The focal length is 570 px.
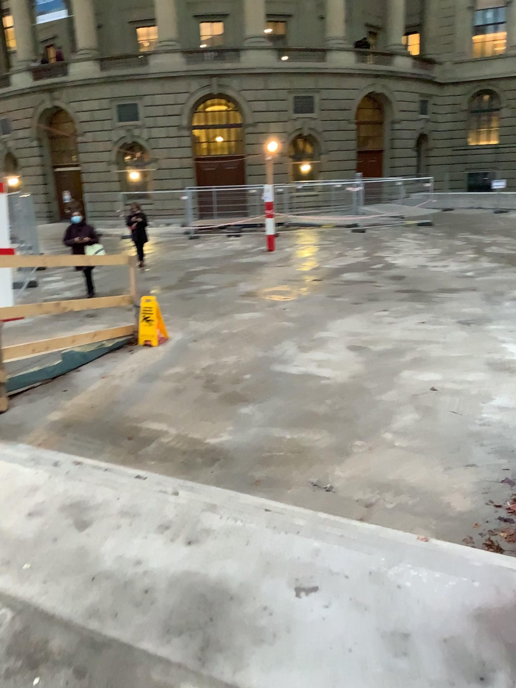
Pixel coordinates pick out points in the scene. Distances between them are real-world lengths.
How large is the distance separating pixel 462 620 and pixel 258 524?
86 cm

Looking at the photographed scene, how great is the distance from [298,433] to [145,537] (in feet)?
9.02

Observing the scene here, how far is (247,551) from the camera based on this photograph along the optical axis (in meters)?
2.08

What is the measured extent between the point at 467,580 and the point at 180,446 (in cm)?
312

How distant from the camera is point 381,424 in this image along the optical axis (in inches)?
193

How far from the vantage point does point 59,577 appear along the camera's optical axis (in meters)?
2.00

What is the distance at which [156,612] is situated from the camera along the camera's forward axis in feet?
5.94

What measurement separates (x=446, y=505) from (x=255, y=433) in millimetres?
1728

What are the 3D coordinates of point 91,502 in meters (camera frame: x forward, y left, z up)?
(2.47, 0.72, -0.72)

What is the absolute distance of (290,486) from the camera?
4.06 m

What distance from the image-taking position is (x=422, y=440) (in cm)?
459

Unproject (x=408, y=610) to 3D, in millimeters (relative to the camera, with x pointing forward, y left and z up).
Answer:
(1771, -471, -850)

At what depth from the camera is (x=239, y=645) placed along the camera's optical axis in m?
1.67

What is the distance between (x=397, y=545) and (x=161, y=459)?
2.60 metres

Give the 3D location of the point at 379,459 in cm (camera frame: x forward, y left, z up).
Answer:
(435, -93, -94)

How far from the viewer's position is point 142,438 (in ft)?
16.0

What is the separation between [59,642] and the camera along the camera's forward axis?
1.72 m
